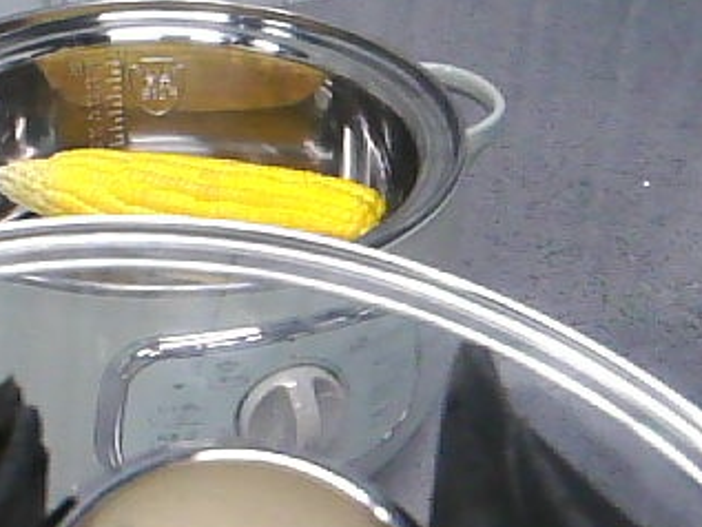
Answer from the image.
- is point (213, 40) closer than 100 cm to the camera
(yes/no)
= yes
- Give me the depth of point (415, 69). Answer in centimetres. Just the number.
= 47.7
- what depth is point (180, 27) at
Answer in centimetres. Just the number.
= 51.5
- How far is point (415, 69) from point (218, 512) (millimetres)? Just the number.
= 395
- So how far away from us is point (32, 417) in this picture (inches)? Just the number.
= 4.4
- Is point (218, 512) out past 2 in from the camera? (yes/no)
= yes
